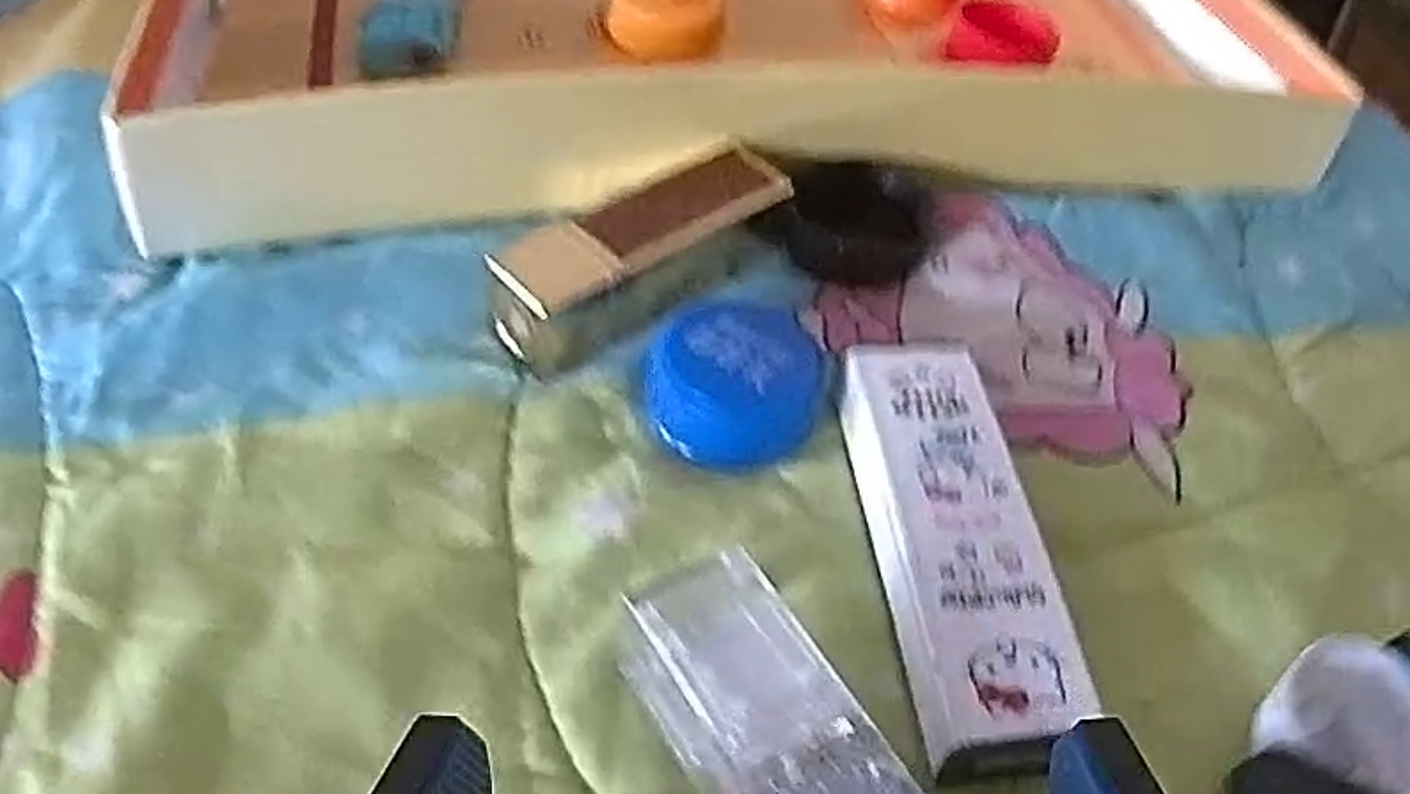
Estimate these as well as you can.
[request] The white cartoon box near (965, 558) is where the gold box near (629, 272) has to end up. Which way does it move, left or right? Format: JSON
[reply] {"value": "right"}
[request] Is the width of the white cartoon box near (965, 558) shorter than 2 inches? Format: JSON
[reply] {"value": true}
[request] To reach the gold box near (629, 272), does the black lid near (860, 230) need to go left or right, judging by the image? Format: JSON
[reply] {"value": "left"}
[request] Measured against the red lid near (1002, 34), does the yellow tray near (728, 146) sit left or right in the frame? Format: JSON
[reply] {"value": "left"}
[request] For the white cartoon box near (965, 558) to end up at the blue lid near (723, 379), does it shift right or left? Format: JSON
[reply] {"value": "left"}
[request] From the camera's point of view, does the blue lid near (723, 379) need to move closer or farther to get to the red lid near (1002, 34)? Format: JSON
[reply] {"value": "farther"}
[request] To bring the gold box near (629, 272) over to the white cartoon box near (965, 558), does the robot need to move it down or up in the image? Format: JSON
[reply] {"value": "down"}
